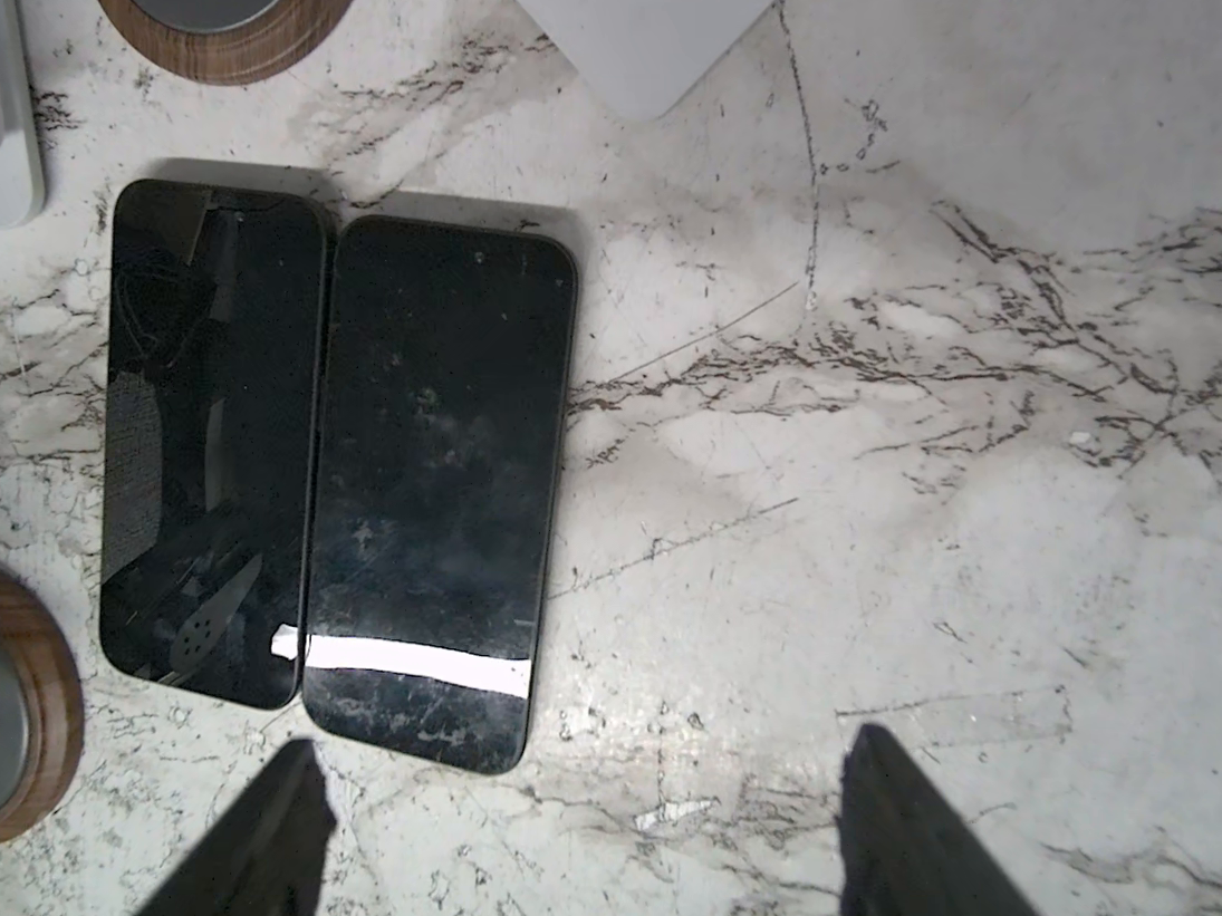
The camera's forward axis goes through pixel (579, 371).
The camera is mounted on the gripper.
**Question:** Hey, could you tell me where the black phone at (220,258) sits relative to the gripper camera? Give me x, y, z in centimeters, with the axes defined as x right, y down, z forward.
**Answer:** -9.9, -2.8, 22.0

